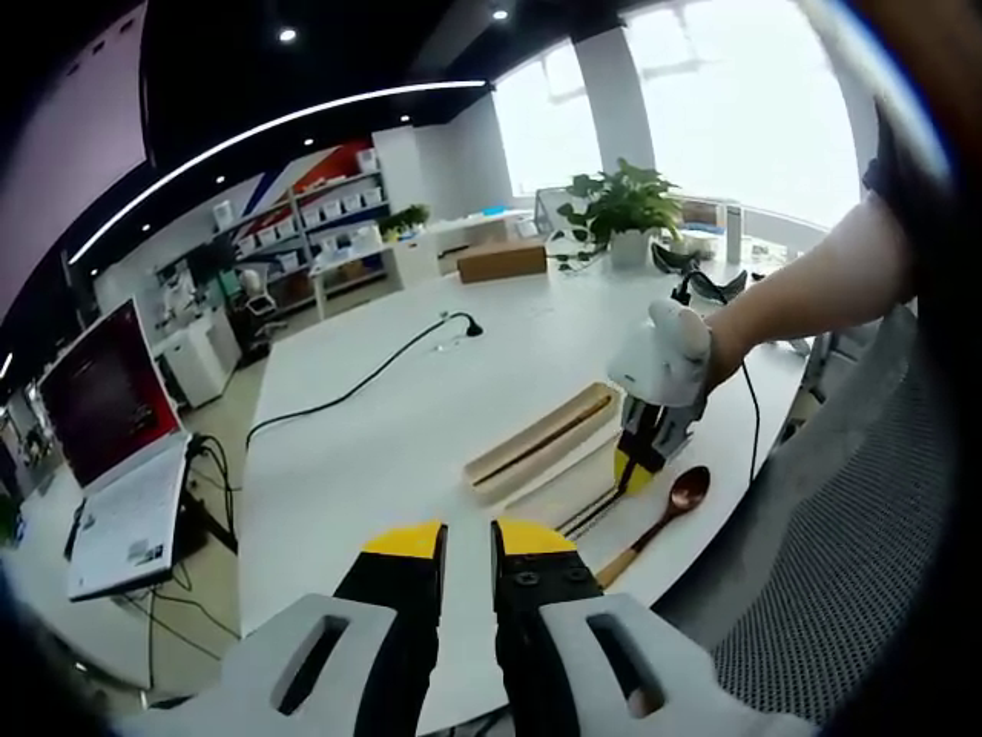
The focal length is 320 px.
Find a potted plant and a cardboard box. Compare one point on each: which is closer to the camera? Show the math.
Potted plant: pixel (629, 211), depth ≈ 85.1 cm
Cardboard box: pixel (485, 261), depth ≈ 104.6 cm
Depths: 85.1 < 104.6
Answer: potted plant
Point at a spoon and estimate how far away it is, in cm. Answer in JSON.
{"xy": [691, 487], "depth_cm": 27.6}
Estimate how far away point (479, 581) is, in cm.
26.4
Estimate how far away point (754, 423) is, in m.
0.329
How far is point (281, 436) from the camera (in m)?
0.526
